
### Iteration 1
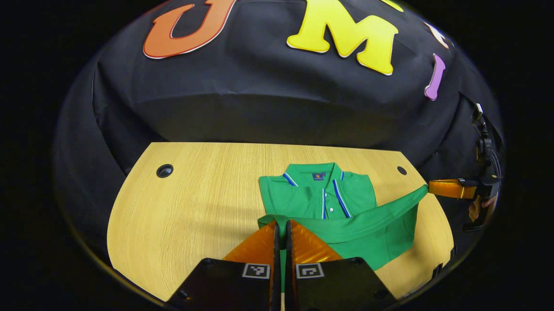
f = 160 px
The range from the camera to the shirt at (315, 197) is 32.8 cm.
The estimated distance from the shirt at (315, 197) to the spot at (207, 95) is 39.8 cm.
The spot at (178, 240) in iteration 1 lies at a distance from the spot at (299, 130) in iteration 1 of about 45.5 cm.

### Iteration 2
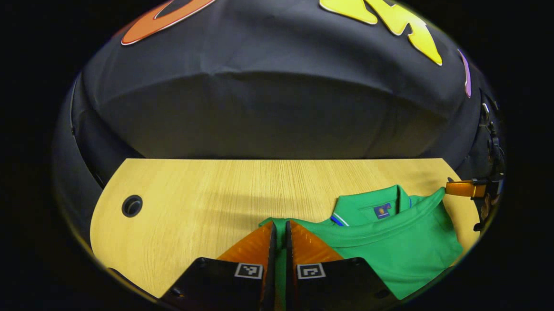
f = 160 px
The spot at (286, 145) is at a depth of 27.0 cm.
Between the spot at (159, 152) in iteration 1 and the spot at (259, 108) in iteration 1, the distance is 35.2 cm.
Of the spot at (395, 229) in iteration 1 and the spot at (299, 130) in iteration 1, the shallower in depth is the spot at (395, 229) in iteration 1.
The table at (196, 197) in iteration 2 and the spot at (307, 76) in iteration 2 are 25.6 cm apart.
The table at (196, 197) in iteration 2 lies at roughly 19.5 cm from the camera.
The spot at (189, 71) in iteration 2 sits 16.1 cm from the camera.
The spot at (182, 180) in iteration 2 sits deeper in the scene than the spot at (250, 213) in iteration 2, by 3.7 cm.
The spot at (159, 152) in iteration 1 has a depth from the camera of 38.3 cm.
